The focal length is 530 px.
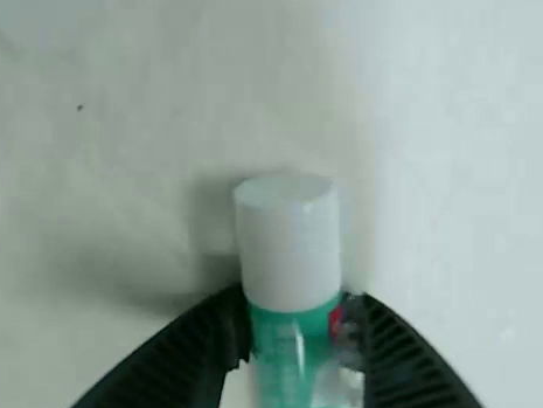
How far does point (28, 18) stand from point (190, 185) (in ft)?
0.174

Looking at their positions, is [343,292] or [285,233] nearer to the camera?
[285,233]

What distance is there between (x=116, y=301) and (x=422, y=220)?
93 millimetres

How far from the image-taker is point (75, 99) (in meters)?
0.132

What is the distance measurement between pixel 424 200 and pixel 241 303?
0.209ft

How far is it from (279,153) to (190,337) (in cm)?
5.6

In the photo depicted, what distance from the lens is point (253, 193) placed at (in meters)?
0.121

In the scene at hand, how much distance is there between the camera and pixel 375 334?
11.5 centimetres

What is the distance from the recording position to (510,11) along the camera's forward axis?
141 mm

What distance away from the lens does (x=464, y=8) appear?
0.453ft

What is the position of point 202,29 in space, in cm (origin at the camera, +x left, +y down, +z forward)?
(1.7, -4.2, 13.2)

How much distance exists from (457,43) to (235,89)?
0.060 m

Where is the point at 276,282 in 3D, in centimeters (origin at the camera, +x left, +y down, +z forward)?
(-0.1, 1.8, 12.0)

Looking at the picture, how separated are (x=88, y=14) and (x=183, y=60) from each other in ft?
0.076

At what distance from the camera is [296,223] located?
0.379 feet

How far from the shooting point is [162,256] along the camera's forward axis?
0.484ft

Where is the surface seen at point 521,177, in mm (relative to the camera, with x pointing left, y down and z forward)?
(-76, -8, 157)

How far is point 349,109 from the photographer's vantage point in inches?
5.65

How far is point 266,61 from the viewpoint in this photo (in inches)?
5.37
